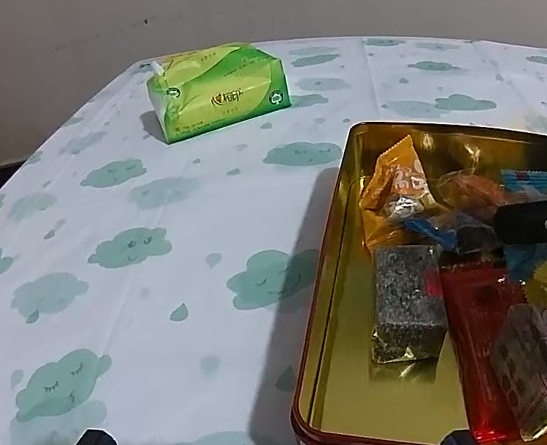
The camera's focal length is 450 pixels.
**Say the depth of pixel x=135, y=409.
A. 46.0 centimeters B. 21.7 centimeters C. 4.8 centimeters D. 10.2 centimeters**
B.

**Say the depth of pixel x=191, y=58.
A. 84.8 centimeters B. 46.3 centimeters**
B.

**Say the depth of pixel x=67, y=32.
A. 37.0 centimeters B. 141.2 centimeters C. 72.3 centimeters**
B.

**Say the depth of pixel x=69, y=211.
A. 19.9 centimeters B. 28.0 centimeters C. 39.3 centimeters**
C.

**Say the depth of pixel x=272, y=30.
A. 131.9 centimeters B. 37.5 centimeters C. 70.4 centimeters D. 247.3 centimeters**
A.

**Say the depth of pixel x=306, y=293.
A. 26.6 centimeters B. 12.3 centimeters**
A.

